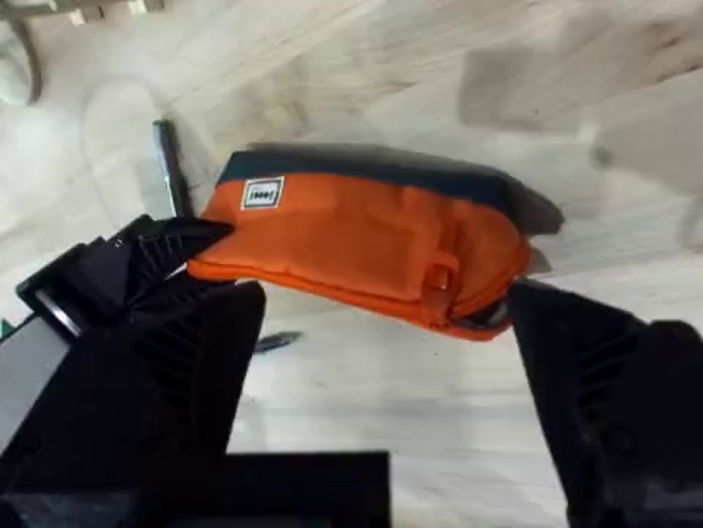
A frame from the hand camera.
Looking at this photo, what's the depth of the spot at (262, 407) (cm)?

58.0

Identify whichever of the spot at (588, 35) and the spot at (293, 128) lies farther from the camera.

spot at (293, 128)

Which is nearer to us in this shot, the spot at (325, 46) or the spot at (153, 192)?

spot at (325, 46)

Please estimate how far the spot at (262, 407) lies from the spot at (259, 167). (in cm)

30.9

